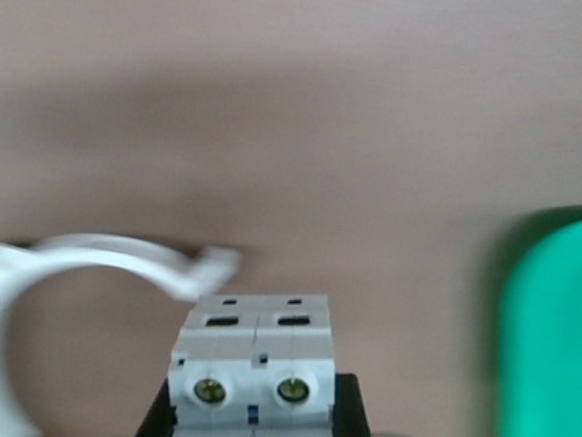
Looking through the camera, the spot at pixel 567,366 is about 27.2 cm away.
Of the spot at pixel 371,134 and the spot at pixel 17,409, the one farther from the camera is the spot at pixel 17,409.
In camera coordinates, the spot at pixel 3,380 has a depth of 28.4 cm.
The camera is separated from the spot at pixel 221,313 by 15.6 cm.
The depth at the spot at pixel 58,434 is 29.2 cm.
